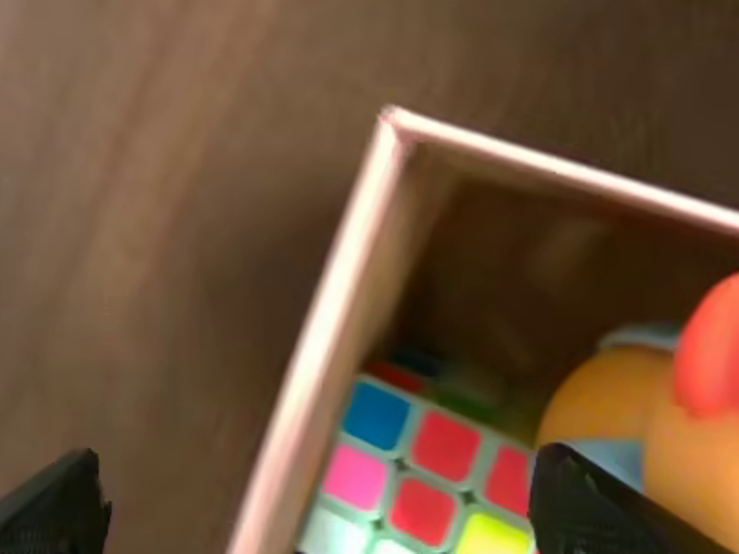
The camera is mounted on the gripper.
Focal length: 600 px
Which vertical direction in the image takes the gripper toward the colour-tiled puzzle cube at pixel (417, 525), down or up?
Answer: down
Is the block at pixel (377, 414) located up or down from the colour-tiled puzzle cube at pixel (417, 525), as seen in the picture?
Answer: up
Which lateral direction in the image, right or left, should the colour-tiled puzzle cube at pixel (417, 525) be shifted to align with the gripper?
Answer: left
